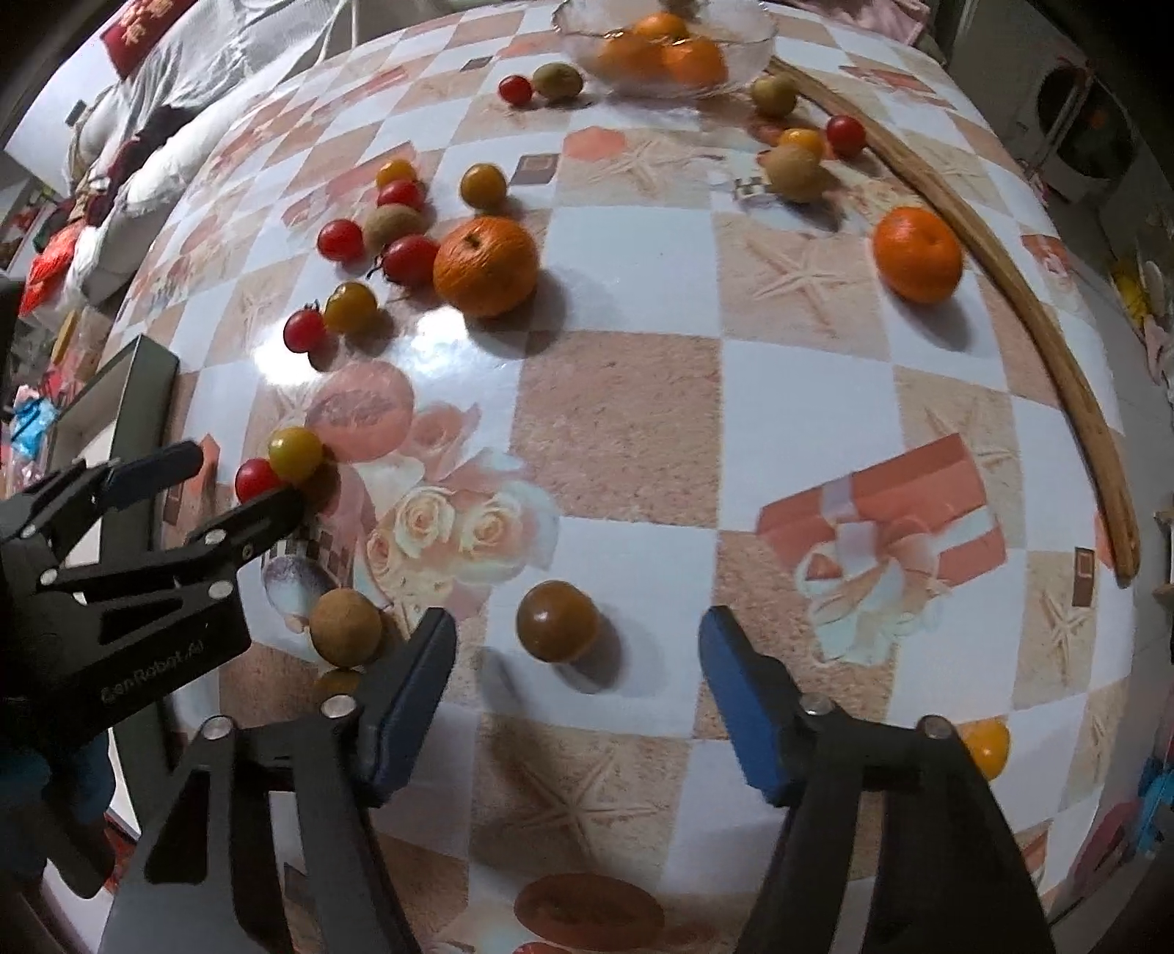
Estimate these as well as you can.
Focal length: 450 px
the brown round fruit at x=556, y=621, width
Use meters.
0.02
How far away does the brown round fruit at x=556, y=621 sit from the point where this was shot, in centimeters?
11
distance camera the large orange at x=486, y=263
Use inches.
5
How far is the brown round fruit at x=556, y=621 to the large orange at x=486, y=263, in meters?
0.11
